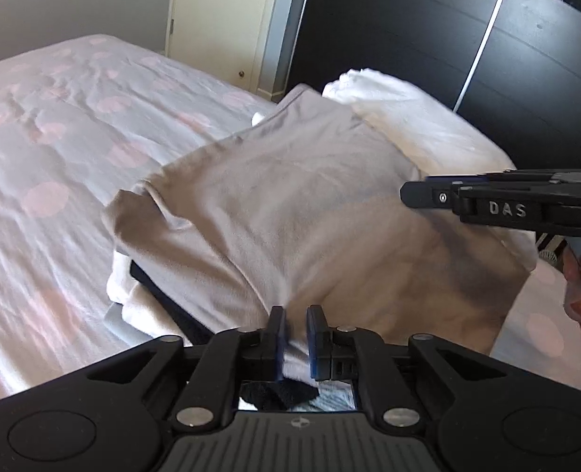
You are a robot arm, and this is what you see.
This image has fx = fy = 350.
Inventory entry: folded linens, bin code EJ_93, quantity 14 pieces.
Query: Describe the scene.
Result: A pile of cloth items, topped by a large grayish-brown one, sits on a pale surface with a faint dotted pattern. Black gripper parts reach in from the bottom, and another black device comes in from the right. Dark, shiny panels and a cream-colored surface are visible in the background.
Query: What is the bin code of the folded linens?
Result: EJ_93
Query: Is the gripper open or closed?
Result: Slightly open
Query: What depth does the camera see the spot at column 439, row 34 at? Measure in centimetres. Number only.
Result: 117
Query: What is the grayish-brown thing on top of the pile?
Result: It is a piece of soft fabric, draped or folded over the other items.
